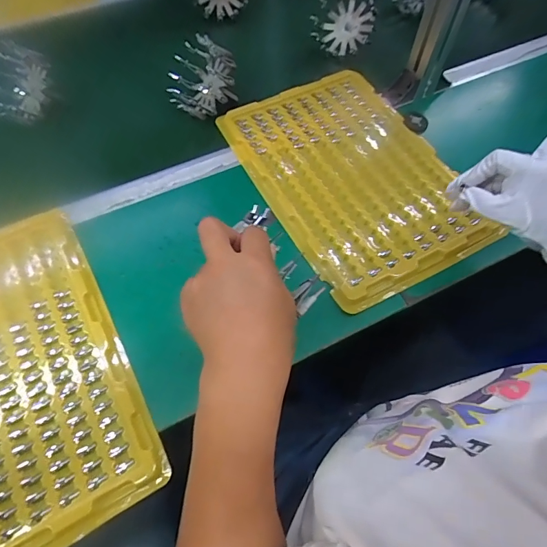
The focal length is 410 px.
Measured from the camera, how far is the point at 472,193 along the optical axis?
1.421 ft

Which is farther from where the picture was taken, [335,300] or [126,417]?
[335,300]

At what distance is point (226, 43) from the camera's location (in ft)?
2.660

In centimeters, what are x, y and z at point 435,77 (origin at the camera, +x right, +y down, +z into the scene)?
(25.9, -31.4, 65.7)

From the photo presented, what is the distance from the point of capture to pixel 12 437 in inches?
16.46

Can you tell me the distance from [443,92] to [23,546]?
2.680 ft

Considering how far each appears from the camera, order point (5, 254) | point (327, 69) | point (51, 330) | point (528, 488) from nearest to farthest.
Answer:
1. point (528, 488)
2. point (51, 330)
3. point (5, 254)
4. point (327, 69)

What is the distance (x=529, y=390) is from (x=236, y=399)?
211mm

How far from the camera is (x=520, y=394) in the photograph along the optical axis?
0.295 meters

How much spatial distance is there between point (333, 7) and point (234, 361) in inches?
28.13

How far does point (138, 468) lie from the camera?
40.0 cm

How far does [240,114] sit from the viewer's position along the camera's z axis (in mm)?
641

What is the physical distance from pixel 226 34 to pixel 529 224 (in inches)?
26.02

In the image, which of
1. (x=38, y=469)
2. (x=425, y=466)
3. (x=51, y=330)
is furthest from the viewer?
(x=51, y=330)

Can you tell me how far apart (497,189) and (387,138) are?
221mm

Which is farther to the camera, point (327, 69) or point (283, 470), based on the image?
point (327, 69)

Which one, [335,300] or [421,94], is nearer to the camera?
[335,300]

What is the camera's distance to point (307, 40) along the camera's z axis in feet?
2.364

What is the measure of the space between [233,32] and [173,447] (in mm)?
732

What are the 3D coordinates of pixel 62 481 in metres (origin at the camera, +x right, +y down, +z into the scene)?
(-0.205, 0.202, 0.398)

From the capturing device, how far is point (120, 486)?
392mm

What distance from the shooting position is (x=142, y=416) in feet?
1.395

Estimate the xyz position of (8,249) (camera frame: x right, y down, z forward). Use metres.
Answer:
(-0.343, -0.032, 0.531)
